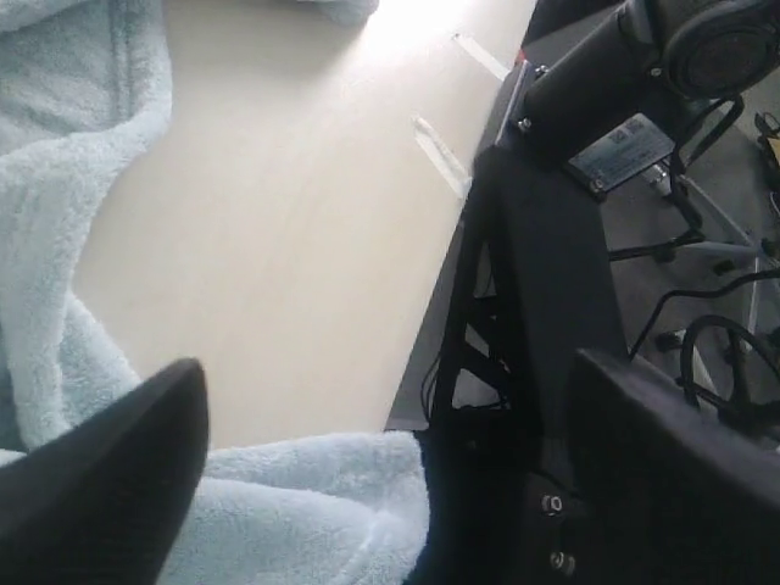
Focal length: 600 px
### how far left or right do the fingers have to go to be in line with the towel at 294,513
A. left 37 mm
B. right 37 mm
A

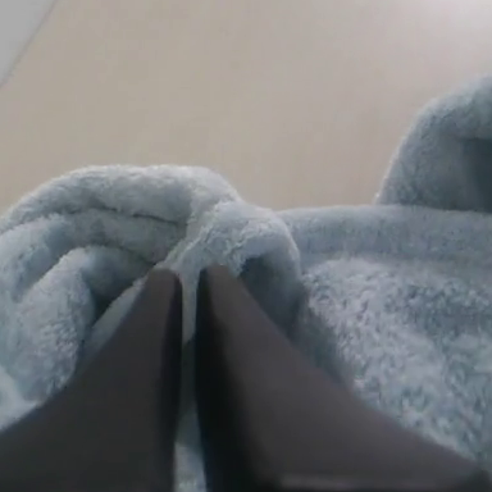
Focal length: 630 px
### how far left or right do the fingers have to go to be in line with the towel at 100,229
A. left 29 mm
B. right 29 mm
A

